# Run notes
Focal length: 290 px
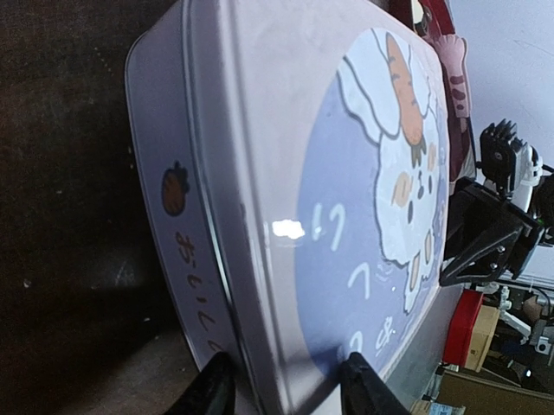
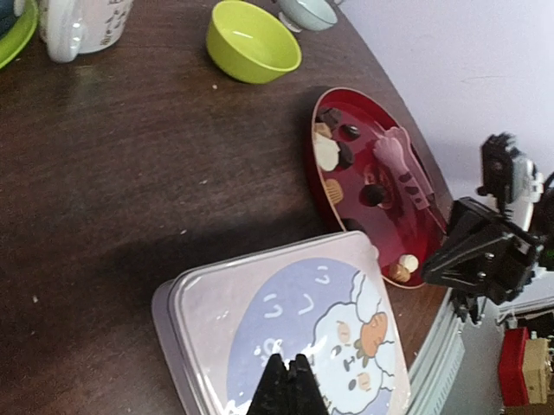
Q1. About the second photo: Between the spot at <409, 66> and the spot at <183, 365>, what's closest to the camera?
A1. spot at <183, 365>

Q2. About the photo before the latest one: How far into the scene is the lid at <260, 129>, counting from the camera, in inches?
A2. 2

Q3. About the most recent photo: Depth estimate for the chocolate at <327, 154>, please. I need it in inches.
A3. 12

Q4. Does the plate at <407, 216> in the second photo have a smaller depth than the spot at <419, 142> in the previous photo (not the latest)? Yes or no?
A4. No.

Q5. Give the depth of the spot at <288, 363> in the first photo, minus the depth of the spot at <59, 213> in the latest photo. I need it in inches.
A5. -3

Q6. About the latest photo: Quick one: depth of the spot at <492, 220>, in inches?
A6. 9

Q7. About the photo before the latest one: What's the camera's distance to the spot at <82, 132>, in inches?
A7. 3

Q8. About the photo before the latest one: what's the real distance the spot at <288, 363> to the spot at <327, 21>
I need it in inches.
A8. 4

